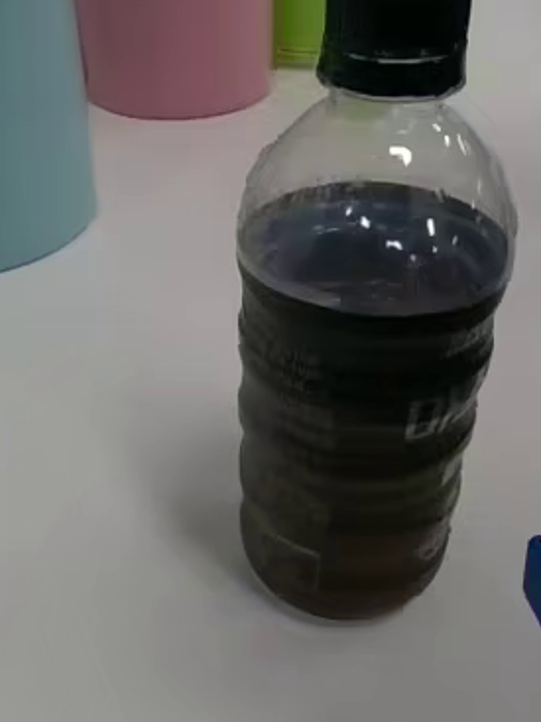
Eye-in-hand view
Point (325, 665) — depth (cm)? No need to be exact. 23 cm
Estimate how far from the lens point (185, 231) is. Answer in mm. 451 mm
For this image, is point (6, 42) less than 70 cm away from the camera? Yep
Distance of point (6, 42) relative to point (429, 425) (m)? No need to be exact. 0.28 m
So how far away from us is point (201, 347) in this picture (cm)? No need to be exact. 36 cm
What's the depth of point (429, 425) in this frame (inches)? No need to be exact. 8 in
